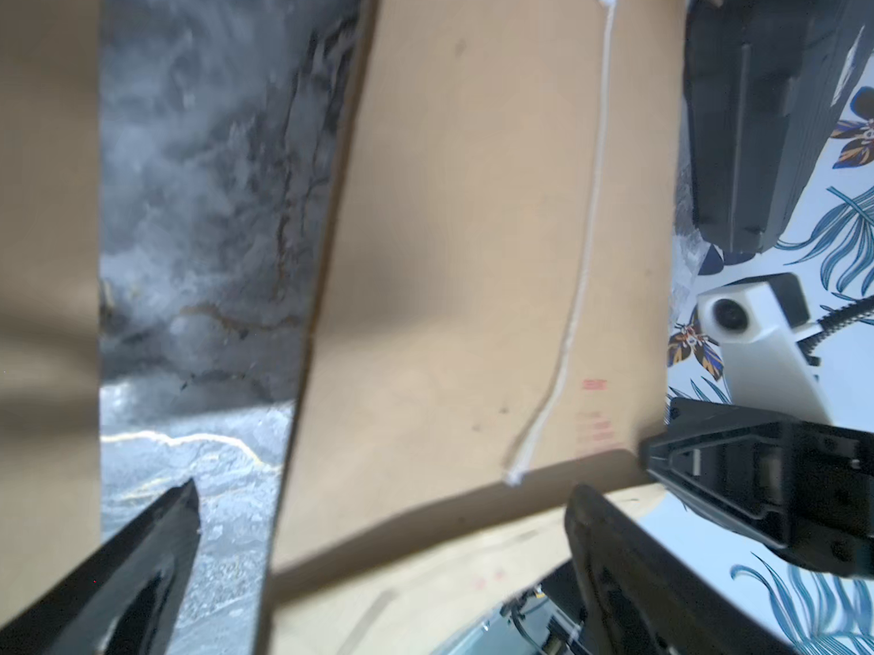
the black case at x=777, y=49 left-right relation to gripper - right
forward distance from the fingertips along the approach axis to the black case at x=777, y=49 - 23.3 cm
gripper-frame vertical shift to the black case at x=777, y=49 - up by 10.6 cm
